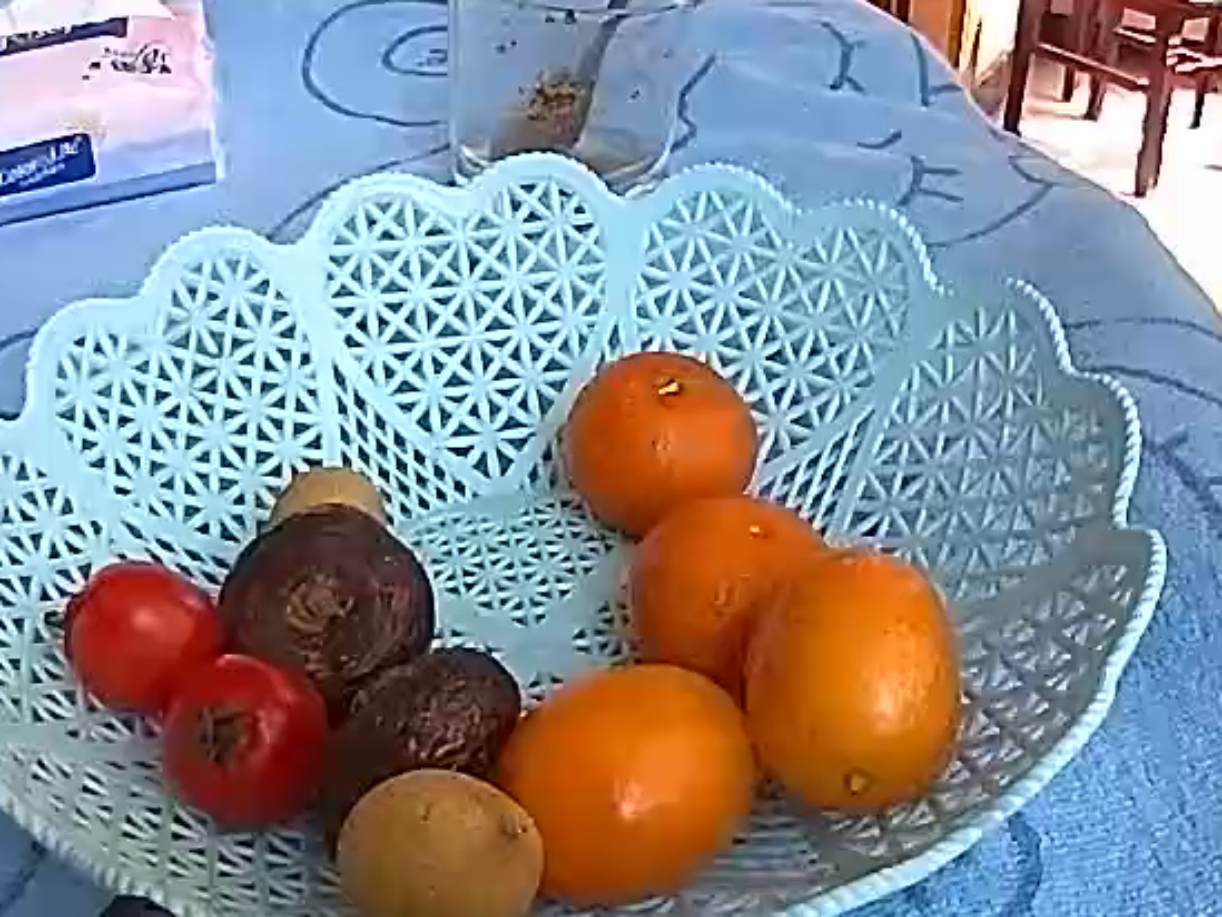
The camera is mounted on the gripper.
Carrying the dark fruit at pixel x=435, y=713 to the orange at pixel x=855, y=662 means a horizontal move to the right in the frame.
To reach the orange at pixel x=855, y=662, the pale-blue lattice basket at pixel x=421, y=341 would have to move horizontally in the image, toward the right.
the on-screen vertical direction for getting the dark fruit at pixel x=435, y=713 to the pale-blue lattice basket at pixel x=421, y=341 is up
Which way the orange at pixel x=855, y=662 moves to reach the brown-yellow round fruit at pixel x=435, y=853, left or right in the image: left.
